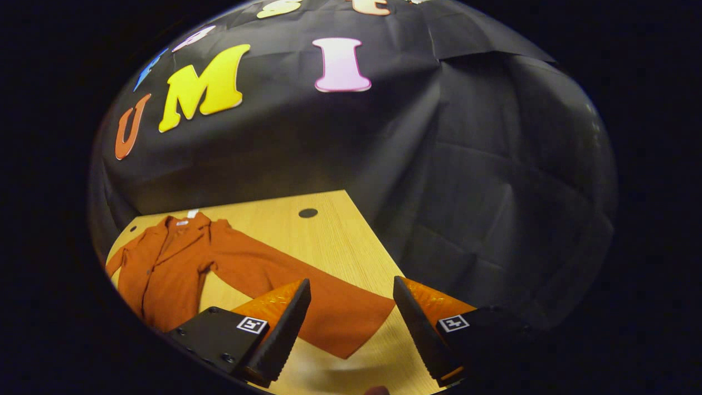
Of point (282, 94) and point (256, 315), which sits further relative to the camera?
point (282, 94)

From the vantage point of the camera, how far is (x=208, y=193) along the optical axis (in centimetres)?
49.3

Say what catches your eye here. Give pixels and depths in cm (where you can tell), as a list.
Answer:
- rust-orange garment (162, 269)
- wooden table (340, 242): 35.9 cm
- black cloth wall (496, 180): 39.7 cm

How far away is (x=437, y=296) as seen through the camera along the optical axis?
0.303ft

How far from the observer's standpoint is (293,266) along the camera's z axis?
0.285m

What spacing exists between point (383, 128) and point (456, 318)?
1.974 ft

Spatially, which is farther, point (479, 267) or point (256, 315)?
point (479, 267)

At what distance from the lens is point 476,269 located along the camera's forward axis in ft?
1.472

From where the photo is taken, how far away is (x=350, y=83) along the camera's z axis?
1.481 feet

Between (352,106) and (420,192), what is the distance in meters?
0.438

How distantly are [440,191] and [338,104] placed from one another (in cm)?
48.5

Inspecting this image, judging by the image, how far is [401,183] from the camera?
655 mm

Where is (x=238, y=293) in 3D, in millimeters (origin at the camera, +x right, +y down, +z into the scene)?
(-188, 180, 211)

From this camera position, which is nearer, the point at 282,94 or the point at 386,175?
the point at 282,94

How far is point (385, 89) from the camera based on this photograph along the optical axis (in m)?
0.487

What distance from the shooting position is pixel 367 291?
0.772 ft

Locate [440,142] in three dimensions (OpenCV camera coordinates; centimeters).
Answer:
(32.4, -22.8, 55.9)

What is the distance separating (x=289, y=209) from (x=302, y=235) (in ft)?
0.527
